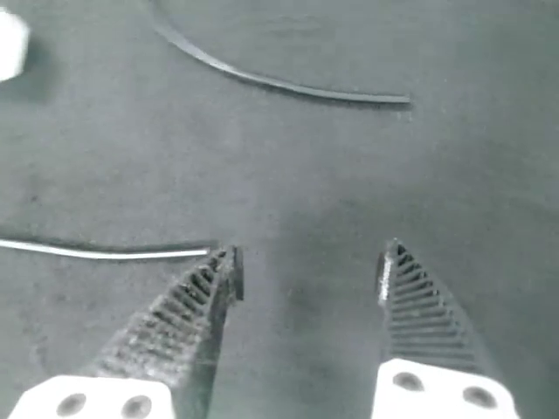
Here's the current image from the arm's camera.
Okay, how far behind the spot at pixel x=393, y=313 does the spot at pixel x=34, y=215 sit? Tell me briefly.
I'd say 5.9 centimeters.
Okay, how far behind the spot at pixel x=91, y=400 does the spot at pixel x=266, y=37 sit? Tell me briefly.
I'd say 8.5 centimeters.
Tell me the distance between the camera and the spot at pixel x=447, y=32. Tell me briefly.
About 15.0 centimeters.
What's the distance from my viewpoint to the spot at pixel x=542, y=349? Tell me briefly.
Depth: 14.4 centimeters.
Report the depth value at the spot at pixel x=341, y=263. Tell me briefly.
15.0 centimeters from the camera.
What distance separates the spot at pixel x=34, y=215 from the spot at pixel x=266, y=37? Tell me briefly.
roughly 11.5 centimeters
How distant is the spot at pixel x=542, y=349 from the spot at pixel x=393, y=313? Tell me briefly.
~8.6 centimeters
